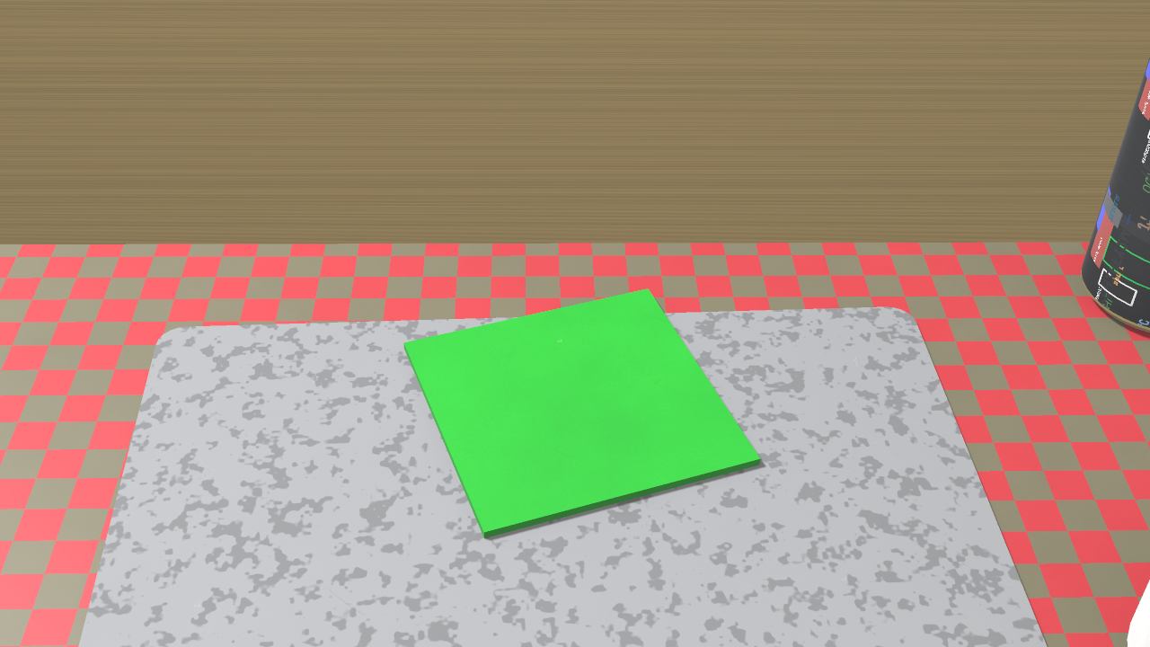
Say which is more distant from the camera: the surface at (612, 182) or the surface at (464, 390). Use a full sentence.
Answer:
Between the surface at (612, 182) and the surface at (464, 390), the one lying at greater depth is the surface at (612, 182).
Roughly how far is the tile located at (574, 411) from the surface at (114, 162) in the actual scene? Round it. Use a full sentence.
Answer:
Between the tile located at (574, 411) and the surface at (114, 162), the distance is 57 cm.
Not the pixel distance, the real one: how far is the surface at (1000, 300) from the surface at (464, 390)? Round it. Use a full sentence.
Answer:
The surface at (1000, 300) and the surface at (464, 390) are 20 cm apart.
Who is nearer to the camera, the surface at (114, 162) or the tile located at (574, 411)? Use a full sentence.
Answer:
Depth-wise, of the surface at (114, 162) and the tile located at (574, 411), the nearer is the tile located at (574, 411).
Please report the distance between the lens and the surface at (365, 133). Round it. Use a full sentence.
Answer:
The distance from the camera to the surface at (365, 133) is 89 cm.
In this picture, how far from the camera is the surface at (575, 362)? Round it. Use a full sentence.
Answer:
The camera is separated from the surface at (575, 362) by 45 cm.
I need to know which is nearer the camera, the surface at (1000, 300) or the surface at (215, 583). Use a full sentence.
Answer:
Checking the surface at (1000, 300) against the surface at (215, 583), the one with less depth is the surface at (215, 583).
